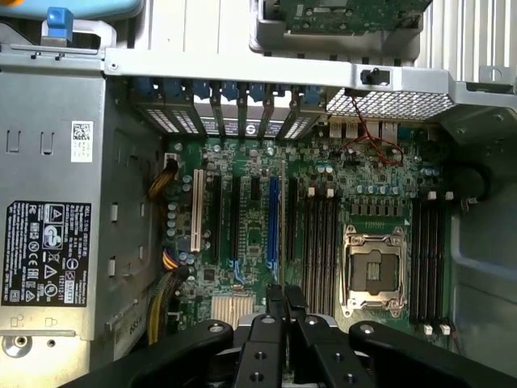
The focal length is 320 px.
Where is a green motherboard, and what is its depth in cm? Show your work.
Pixel: (283, 201)
Edges: (167, 226), (411, 230)
Apparent size = √((411 − 167)² + (230 − 226)²) = 244 px
Actual size ≈ 27.4 cm
Depth = focal length × actual size ÷ apparent size = 320 × 27.4 ÷ 244 = 35.9 cm
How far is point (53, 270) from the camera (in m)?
0.194
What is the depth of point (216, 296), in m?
0.348
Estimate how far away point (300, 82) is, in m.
0.203
